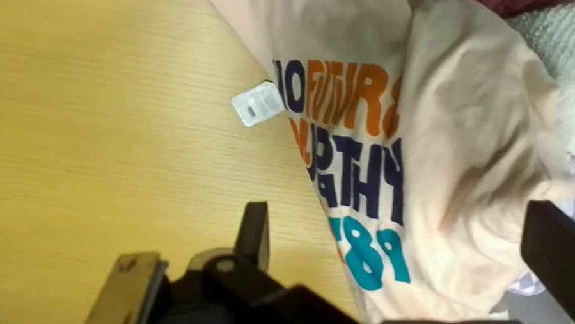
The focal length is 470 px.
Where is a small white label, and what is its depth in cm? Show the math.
Position in the image: (258, 103)
Endpoints: (251, 89), (266, 120)
Size in the image = √((266 − 251)² + (120 − 89)²) = 34 px
True size ≈ 3.2 cm
Distance = focal length × true size / size in the image = 470 × 3.2 / 34 = 44.2 cm
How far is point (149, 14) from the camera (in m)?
0.401
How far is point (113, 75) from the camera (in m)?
0.423
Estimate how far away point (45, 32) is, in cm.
40.4
